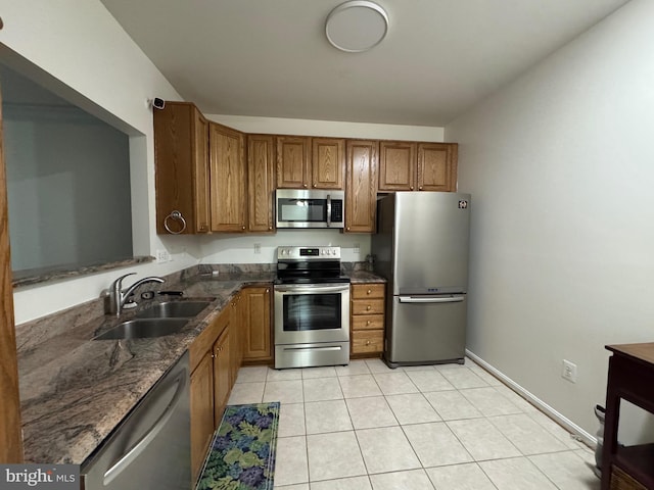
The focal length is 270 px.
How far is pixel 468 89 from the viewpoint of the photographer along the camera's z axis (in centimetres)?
245

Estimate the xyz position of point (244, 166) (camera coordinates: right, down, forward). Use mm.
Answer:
(-865, -822, 2799)

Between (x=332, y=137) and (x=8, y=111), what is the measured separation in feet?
8.74

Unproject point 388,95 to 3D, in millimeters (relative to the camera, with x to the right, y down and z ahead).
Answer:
(590, -1430, 2541)

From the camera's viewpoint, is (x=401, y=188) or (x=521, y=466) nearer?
(x=521, y=466)

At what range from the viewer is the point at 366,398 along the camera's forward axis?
218 centimetres

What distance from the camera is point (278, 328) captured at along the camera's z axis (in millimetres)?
2619

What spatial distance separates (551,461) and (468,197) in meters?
2.04

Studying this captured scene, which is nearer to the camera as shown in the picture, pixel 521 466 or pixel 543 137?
pixel 521 466

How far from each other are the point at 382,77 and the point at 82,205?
2.69 metres

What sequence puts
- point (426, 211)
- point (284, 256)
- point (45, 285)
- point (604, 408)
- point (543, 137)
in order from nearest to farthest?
point (45, 285) < point (604, 408) < point (543, 137) < point (426, 211) < point (284, 256)

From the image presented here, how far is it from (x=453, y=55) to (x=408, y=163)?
1.19m

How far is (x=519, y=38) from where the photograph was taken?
179 cm

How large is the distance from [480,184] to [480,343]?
5.28ft

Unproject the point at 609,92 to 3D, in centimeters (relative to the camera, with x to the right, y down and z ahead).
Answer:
(171, -92, 161)

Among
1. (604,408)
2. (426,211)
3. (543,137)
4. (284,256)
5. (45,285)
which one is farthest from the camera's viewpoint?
(284,256)

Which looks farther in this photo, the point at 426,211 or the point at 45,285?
the point at 426,211

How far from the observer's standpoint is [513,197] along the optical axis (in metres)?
2.28

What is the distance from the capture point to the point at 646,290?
145 centimetres

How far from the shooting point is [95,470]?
2.19 ft

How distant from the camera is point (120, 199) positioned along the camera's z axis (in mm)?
2230

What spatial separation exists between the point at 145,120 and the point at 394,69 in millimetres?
1939

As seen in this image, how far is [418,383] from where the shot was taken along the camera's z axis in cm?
241
